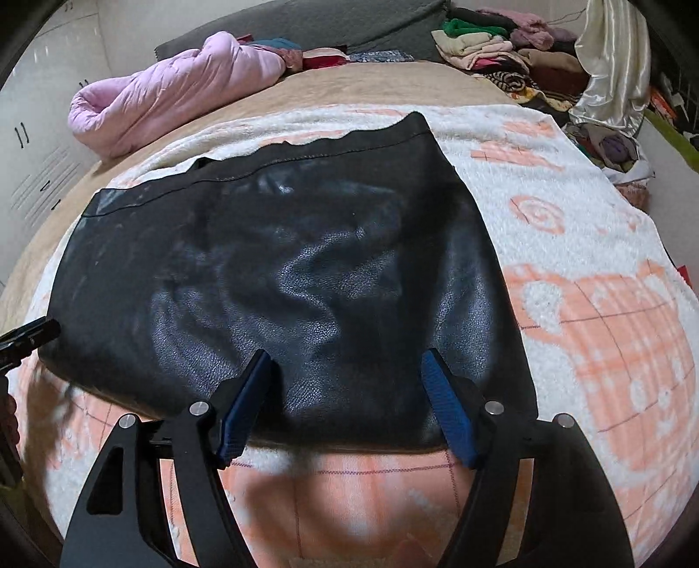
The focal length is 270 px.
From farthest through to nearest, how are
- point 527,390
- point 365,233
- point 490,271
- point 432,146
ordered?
1. point 432,146
2. point 365,233
3. point 490,271
4. point 527,390

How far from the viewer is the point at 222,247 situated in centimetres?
16.2

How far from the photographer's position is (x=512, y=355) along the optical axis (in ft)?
0.363

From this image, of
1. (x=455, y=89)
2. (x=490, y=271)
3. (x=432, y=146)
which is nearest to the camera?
(x=490, y=271)

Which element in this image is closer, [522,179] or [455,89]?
[522,179]

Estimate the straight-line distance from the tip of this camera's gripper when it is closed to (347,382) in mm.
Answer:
16

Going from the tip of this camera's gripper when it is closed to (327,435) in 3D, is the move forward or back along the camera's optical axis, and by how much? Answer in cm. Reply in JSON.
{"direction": "back", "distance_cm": 2.2}

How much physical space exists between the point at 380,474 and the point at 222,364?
0.308 ft

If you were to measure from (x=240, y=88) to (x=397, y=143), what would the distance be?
93.6 cm

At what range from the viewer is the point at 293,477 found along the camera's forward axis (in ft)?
0.344

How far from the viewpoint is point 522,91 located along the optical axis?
33.17 inches

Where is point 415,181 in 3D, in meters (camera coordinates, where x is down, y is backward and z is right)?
(-0.070, -0.163, 0.044)

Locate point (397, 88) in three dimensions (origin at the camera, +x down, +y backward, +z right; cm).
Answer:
(-54.8, -57.8, 13.6)

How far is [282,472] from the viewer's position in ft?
0.351

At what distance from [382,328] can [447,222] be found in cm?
7.6

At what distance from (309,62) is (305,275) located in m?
1.532

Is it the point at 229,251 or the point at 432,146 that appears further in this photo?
the point at 432,146

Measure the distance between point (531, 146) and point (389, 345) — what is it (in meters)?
0.399

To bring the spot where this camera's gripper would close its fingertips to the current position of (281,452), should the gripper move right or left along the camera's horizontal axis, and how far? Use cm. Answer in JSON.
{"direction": "left", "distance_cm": 3.5}

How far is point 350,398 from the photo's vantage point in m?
0.110

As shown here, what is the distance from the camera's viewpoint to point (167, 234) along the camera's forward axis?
0.573 ft

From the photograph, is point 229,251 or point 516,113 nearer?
point 229,251

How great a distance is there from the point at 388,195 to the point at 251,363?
0.410ft

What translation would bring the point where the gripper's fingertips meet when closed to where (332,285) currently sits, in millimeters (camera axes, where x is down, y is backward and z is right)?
(-38, -9, -9)

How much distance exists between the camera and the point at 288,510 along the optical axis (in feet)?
0.306

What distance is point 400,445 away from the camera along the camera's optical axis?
4.16 inches

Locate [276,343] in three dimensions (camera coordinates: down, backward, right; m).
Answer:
(0.027, -0.125, -0.035)
